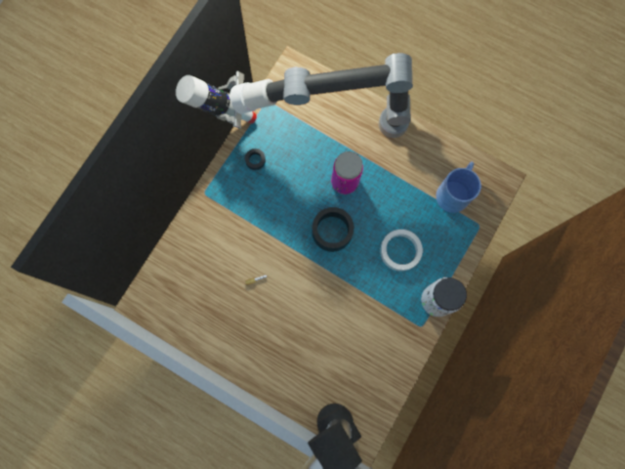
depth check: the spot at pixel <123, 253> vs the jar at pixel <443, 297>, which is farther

spot at pixel <123, 253>

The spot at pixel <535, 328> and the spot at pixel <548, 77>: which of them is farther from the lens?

spot at pixel <548, 77>

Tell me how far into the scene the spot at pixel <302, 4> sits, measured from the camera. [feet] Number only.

7.8

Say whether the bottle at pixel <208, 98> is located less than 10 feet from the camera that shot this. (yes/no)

yes

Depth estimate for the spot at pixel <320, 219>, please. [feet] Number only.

4.8

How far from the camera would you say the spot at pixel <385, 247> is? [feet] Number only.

4.8

